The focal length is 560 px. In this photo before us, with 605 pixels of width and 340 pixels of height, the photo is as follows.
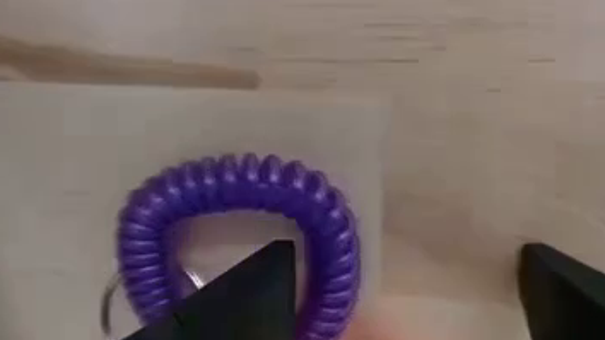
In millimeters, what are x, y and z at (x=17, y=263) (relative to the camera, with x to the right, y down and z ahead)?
(-68, 23, 141)

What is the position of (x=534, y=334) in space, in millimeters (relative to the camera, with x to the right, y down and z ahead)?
(42, 30, 95)

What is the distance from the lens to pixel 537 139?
0.097 m

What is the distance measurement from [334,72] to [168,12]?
0.031 m

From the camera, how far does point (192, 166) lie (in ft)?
0.370

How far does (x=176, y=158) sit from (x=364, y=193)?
3.9cm

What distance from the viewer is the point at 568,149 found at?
0.316 ft

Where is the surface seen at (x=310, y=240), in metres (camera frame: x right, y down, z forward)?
(0.002, 0.014, 0.112)

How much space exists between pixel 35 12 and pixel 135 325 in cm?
7.7

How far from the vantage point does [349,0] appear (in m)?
0.093

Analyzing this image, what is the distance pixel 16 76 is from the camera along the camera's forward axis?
115 millimetres

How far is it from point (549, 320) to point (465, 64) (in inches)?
1.81

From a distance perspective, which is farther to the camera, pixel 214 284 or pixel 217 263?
pixel 217 263

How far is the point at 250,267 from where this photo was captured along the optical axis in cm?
9.1

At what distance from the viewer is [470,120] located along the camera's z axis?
9.8 centimetres

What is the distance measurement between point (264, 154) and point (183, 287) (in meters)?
0.038

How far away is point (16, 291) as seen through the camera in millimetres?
146

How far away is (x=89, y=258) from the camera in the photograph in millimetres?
135

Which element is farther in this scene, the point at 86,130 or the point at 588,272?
the point at 86,130

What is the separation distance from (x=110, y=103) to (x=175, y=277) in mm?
40
